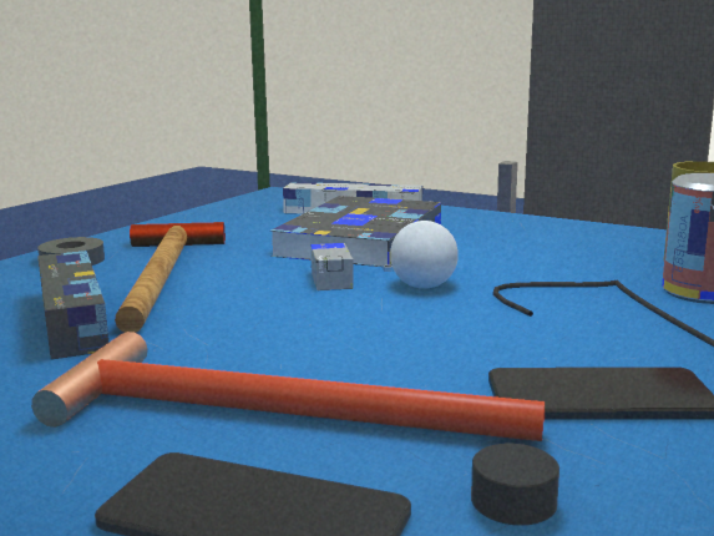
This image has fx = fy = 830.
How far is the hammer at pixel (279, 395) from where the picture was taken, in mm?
The hammer at pixel (279, 395) sits about 547 millimeters away.
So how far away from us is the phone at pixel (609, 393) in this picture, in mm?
568 millimeters or so.
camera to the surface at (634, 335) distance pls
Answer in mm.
Somewhere near 694 millimeters.
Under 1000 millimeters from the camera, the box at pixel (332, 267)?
Yes.
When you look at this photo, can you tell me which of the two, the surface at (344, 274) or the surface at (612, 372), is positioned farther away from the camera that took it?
My answer is the surface at (344, 274).
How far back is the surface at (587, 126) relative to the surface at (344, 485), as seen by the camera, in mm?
The gap is 2083 millimeters.
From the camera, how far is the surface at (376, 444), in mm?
Close to 519 millimeters.
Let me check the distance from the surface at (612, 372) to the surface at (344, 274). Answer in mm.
301 millimeters or so.
